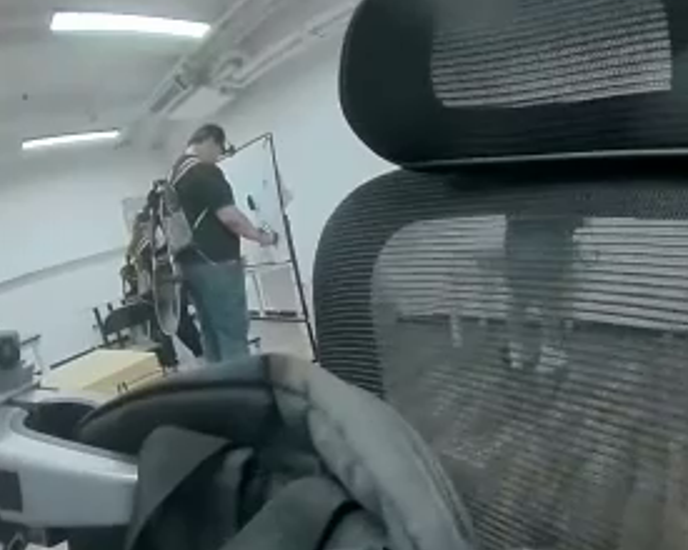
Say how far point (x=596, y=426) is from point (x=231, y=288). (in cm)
232.4cm
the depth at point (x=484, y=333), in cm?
19.7cm
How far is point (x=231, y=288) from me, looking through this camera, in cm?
232.4cm
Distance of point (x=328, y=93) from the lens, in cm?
383.3cm
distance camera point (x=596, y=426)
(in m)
0.139m
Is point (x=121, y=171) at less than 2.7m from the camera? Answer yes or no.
no
